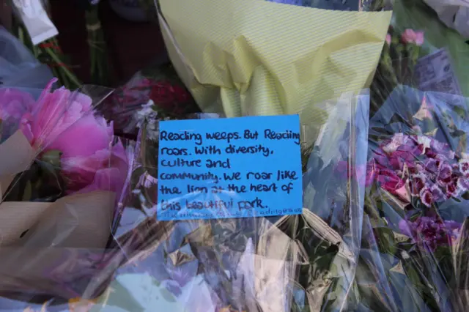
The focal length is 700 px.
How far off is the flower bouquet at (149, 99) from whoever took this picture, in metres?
0.86 metres

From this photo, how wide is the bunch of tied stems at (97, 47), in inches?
1 inch

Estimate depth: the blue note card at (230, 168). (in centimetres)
68 centimetres

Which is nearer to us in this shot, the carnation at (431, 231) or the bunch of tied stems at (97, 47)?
the carnation

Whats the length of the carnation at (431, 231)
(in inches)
2 inches

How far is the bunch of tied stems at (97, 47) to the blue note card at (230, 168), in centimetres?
44 centimetres

